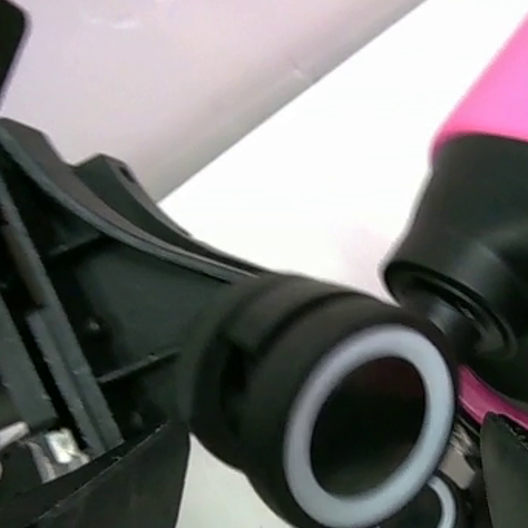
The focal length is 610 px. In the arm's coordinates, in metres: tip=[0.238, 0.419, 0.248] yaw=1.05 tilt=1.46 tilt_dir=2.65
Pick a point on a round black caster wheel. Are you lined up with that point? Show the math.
Round black caster wheel: at (318, 388)
Going straight down, the gripper lands at: (333, 429)
Gap right in the image ≈ 0.005 m, ignoring height (the point only appears left of the landing spot because of the viewpoint)
Gap up in the image ≈ -0.003 m
Image right, in the arm's axes = (cos(yaw), sin(yaw)) = (cos(1.05), sin(1.05)) = (0.498, 0.867)
Image up, in the arm's axes = (-sin(yaw), cos(yaw)) = (-0.867, 0.498)
Move = gap right × image right + gap up × image up = 0.005 × (0.498, 0.867) + (-0.003) × (-0.867, 0.498) = (0.005, 0.003) m
Target = tip + move = (0.238, 0.419) + (0.005, 0.003) = (0.243, 0.422) m
Distance to move = √(0.005² + 0.003²) = 0.006 m
Lined up (within 0.02 m)? 0.006 < 0.02, so yes
